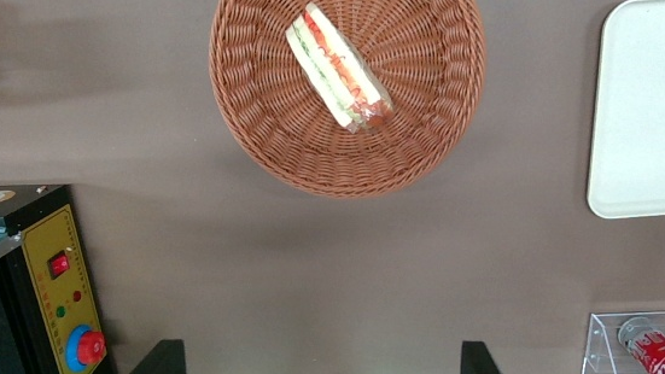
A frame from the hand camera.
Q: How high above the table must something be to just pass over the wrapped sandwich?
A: 13.2 cm
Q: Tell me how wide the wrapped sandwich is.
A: 5.5 cm
